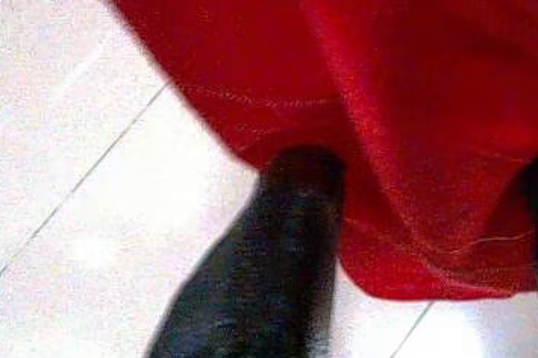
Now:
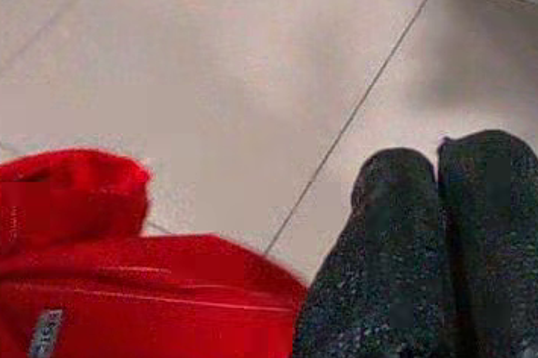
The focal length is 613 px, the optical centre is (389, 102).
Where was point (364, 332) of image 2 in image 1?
on the gripper
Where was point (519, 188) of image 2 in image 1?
on the gripper
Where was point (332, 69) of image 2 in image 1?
out of view
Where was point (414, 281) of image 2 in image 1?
on the gripper
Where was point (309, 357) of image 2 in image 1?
on the gripper
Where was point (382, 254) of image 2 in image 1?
on the gripper
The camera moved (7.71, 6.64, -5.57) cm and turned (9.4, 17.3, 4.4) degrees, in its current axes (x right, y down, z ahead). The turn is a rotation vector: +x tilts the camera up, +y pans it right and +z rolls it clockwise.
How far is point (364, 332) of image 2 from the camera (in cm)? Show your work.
Same point in image 1: it moves with the camera, so can't triangulate
Estimated depth ~ 5.7 cm
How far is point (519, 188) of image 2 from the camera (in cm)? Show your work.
Same point in image 1: it moves with the camera, so can't triangulate
Estimated depth ~ 7.6 cm
